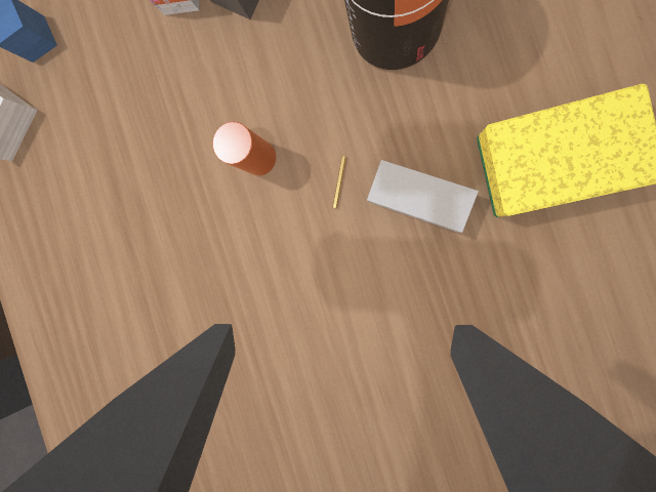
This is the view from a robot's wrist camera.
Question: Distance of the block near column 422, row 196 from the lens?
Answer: 274 mm

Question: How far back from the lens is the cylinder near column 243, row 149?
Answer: 262 mm

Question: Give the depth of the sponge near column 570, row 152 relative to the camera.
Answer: 245 mm

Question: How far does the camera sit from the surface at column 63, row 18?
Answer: 350 mm

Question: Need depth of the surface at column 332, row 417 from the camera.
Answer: 316 mm

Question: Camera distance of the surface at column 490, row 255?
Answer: 286 mm

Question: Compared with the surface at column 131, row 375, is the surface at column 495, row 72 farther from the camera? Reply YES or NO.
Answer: NO

